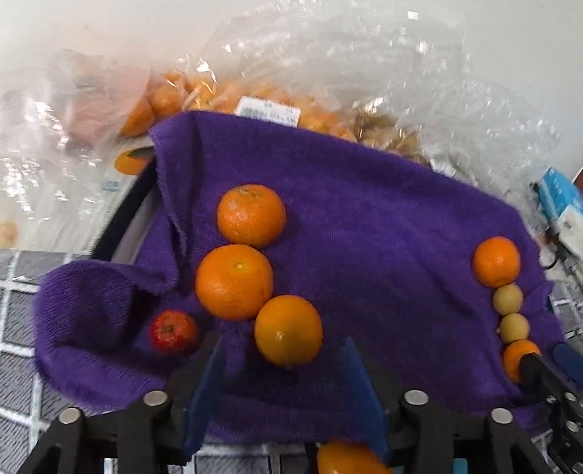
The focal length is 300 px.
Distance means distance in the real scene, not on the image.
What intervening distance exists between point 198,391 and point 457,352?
0.168m

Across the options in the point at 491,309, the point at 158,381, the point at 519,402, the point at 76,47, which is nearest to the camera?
the point at 158,381

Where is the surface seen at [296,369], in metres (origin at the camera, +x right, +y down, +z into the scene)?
(0.003, 0.067, 0.142)

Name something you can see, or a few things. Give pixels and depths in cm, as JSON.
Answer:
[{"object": "small red fruit", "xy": [173, 330], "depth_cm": 12.5}, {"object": "towel", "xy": [364, 227], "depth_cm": 21.9}]

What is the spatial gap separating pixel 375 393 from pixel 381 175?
0.650 ft

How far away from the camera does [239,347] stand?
14.3cm

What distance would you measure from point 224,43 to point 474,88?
273mm

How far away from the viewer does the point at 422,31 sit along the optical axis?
0.268 m

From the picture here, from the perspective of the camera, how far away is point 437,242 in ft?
0.749

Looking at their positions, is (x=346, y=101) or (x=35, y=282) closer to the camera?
(x=35, y=282)

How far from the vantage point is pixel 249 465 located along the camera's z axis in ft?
0.360

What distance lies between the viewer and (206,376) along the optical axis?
0.083 m

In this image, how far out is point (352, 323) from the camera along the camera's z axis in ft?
0.547

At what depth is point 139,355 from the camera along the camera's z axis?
126 millimetres

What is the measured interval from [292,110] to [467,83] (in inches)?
8.45

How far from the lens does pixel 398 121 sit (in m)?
0.276

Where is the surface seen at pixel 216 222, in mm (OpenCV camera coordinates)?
(-49, -10, 194)

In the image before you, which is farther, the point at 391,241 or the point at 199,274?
the point at 391,241
